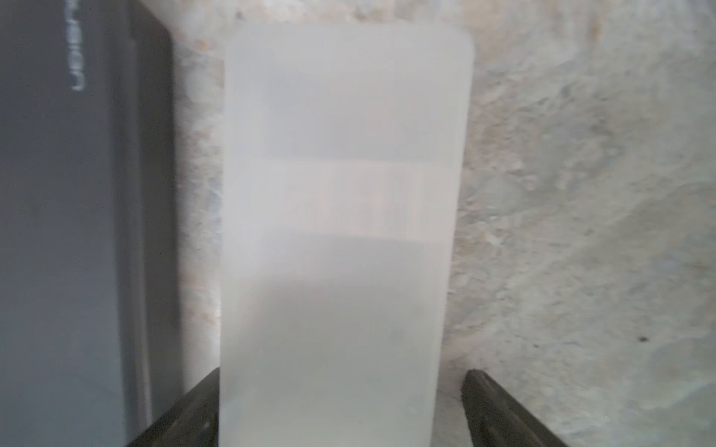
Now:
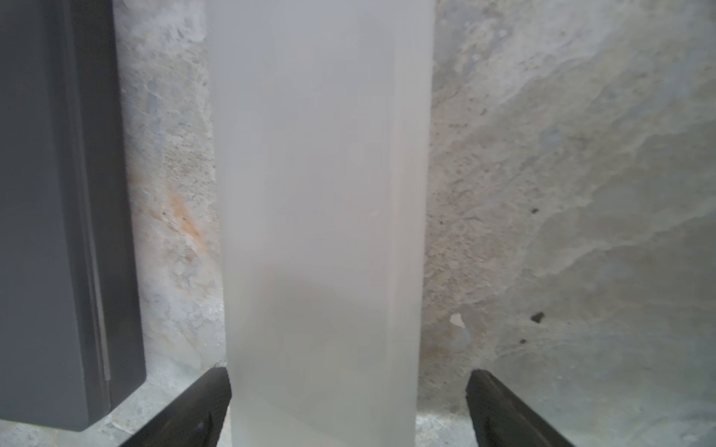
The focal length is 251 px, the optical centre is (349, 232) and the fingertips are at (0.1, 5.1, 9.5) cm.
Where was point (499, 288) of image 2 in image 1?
[600, 420]
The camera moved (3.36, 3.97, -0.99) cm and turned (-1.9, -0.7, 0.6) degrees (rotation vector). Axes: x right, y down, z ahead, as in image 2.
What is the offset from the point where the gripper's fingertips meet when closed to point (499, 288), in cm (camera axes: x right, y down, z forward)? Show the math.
In image 1: (600, 420)
Lens distortion: small
Corrected for the turn = (600, 420) rotated by (1.9, 0.7, -0.6) degrees = (602, 407)
Shift in y = 407 - 288 = 119 px
Pixels from centre = 407 - 232 = 175 px
Depth = (focal length × move down - pixels from centre × move ahead) / shift = (251 × 3.97 - 175 × (-0.99)) / 119 = (996.47 - (-173.25)) / 119 = 1169.72 / 119 = 9.8 cm
Right of the camera ≈ 5.9 cm
Down from the camera ≈ 2.0 cm
Offset = (right, down, depth) - fingertips = (5.9, 2.0, 9.8) - (0.1, 5.1, 9.5) = (5.8, -3.1, 0.3) cm
Between the fingers? no
